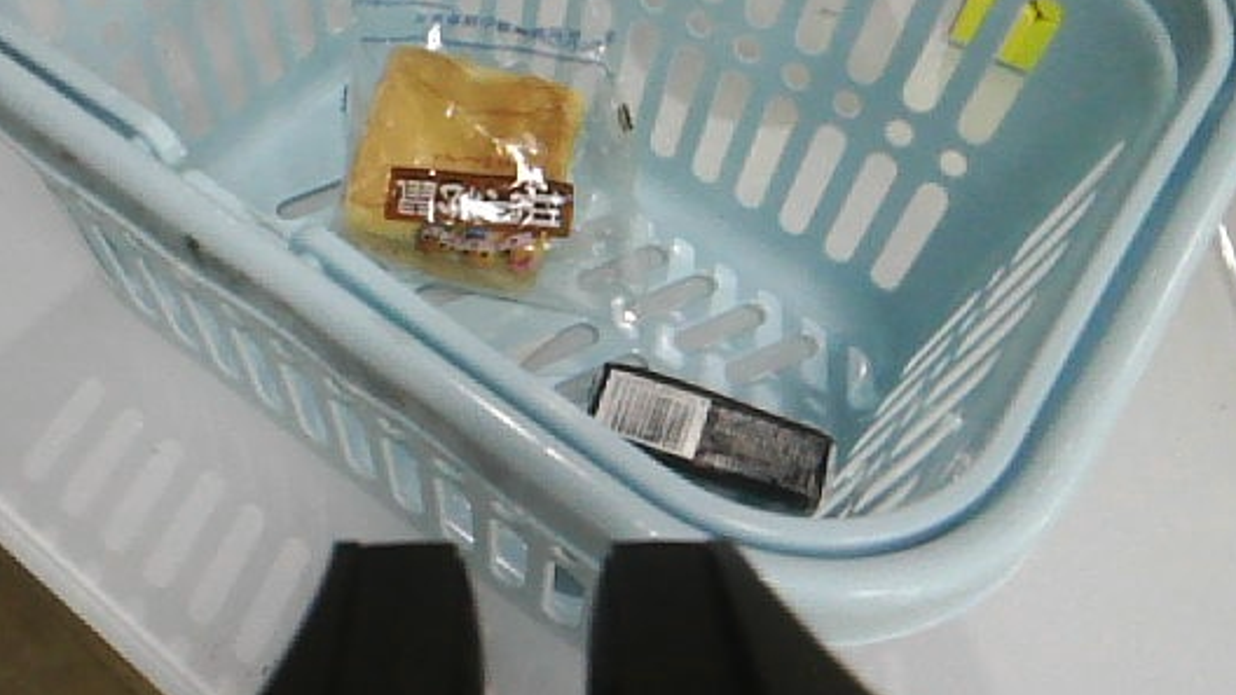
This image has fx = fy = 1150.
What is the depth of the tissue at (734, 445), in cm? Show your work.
Actual size ≈ 7.3 cm
Edges: (593, 396), (827, 478)
Size in pixels = √((827 − 593)² + (478 − 396)²) = 248 px
Distance = focal length × actual size ÷ size in pixels = 1150 × 7.3 ÷ 248 = 33.9 cm
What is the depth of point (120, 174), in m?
0.23
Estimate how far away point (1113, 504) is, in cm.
40.5
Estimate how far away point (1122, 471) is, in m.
0.41
